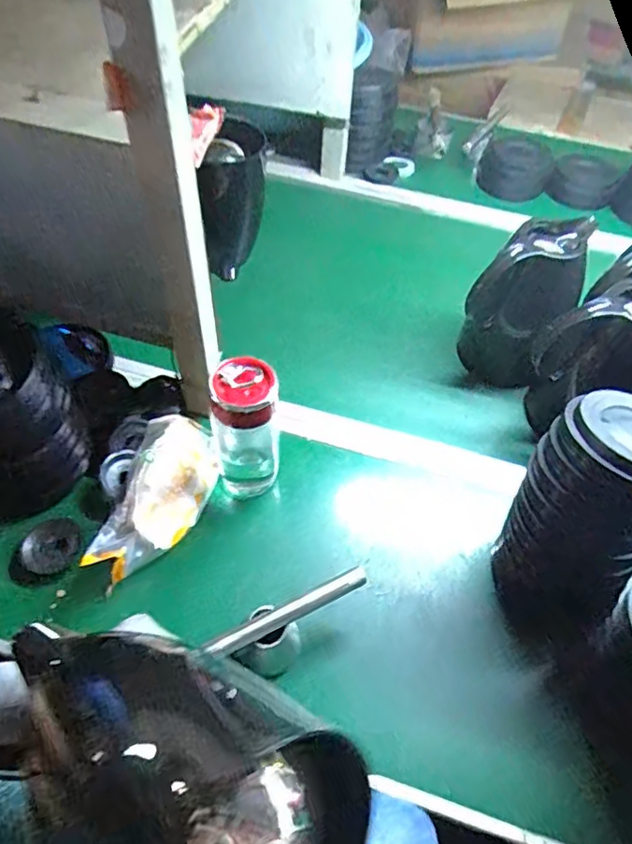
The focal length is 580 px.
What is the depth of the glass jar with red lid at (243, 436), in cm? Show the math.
Edge pixels: (242, 356), (245, 499)
True span ≈ 15.1 cm
Apparent span = √((245 - 242)² + (499 - 356)²) = 143 px
Distance = focal length × true span / apparent span = 580 × 15.1 / 143 = 61.2 cm
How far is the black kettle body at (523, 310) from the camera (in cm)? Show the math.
Edge pixels: (591, 217), (484, 384)
True span ≈ 25.5 cm
Apparent span = √((591 - 484)² + (384 - 217)²) = 198 px
Distance = focal length × true span / apparent span = 580 × 25.5 / 198 = 74.7 cm
